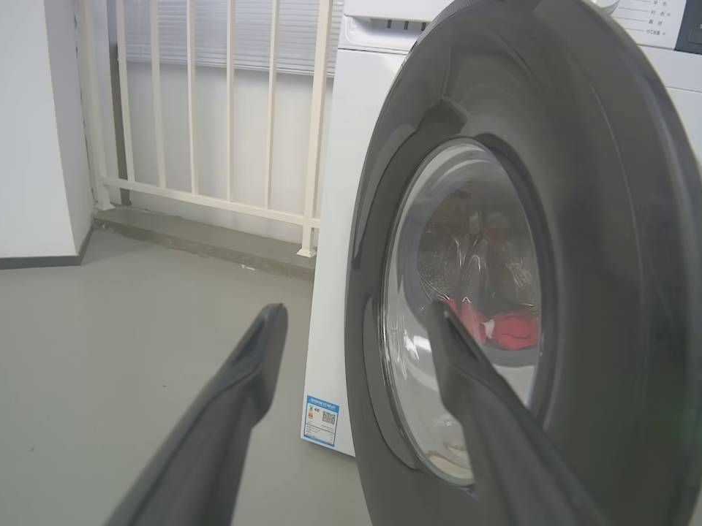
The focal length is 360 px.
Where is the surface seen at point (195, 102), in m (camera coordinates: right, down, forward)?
(-0.573, -0.594, 1.295)

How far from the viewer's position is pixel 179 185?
1461 millimetres

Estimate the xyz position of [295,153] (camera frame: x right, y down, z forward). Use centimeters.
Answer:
(-19.9, -39.7, 128.6)

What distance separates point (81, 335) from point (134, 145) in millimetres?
828

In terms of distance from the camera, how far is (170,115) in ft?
4.40

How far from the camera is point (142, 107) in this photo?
1359 mm

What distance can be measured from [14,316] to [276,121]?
1.02 meters

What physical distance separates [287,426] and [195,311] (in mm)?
576

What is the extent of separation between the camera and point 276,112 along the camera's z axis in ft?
4.05

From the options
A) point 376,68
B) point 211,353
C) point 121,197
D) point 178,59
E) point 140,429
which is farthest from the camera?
point 121,197

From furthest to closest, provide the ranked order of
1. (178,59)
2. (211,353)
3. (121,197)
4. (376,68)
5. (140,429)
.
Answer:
(121,197) → (178,59) → (211,353) → (140,429) → (376,68)

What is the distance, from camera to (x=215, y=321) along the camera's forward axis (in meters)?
1.13

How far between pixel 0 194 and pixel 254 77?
1.00 meters

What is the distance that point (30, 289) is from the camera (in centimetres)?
120.6

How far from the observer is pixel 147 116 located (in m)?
1.37

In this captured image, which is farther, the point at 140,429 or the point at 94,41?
the point at 94,41

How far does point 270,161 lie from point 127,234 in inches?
31.05

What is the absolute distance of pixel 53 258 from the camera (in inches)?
53.55

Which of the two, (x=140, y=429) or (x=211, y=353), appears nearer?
(x=140, y=429)

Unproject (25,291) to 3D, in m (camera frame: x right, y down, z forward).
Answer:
(-1.113, 0.100, 1.194)

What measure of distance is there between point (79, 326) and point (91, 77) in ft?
3.12

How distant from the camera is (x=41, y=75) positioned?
3.649 ft

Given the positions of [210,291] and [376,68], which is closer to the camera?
[376,68]
